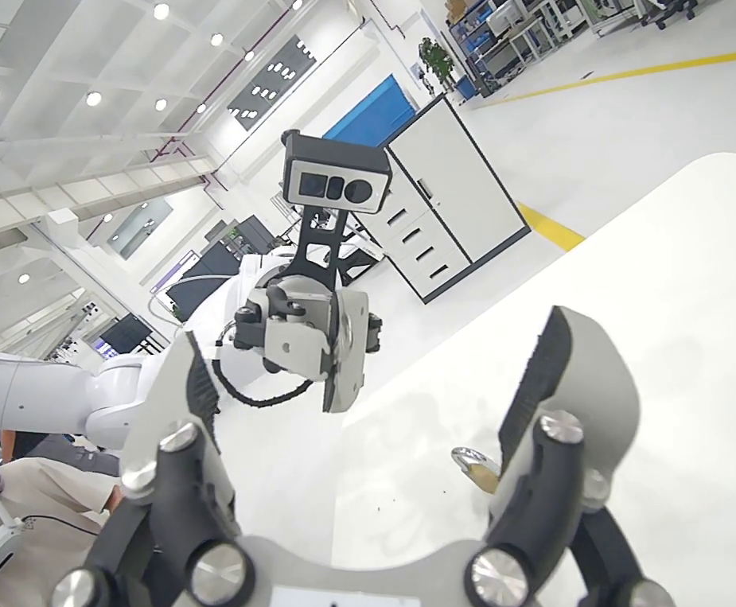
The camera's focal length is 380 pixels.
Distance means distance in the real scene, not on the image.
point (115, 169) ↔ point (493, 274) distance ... 5.894 m
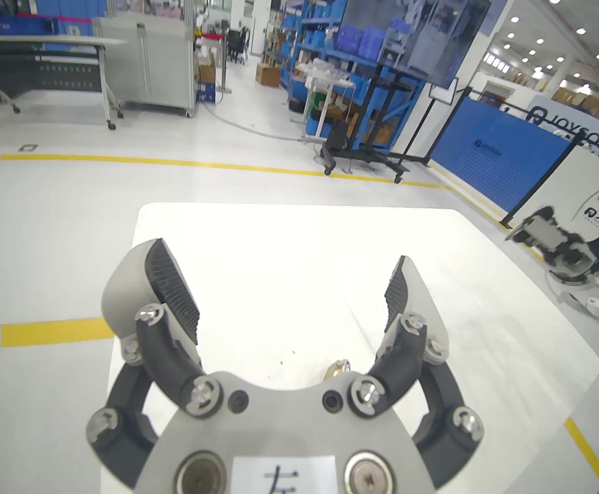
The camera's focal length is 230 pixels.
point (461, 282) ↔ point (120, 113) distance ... 3.155 m
